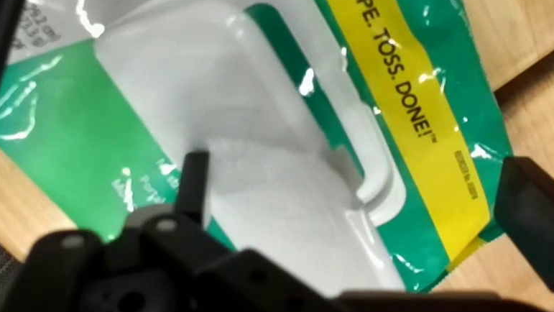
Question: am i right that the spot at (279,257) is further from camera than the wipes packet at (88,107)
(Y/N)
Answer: Y

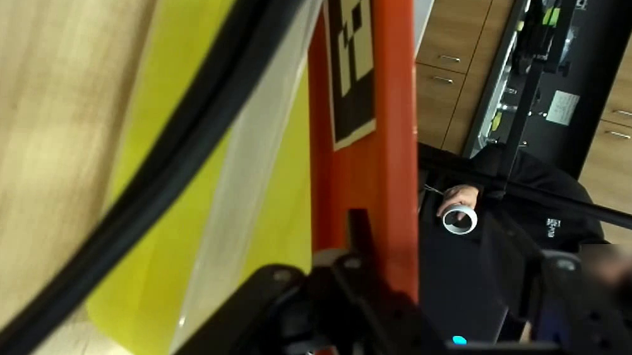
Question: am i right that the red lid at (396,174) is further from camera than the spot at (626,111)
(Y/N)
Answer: N

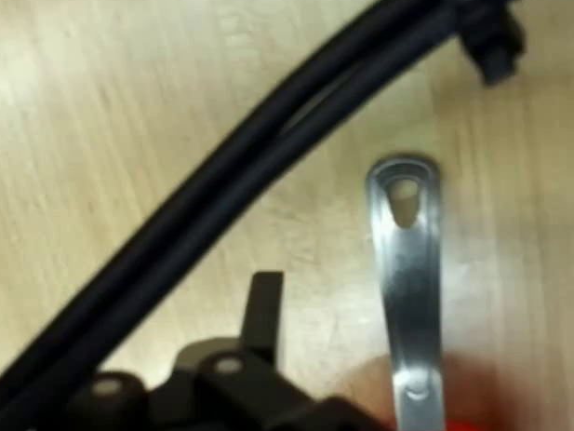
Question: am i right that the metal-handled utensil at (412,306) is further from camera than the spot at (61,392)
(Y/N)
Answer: Y

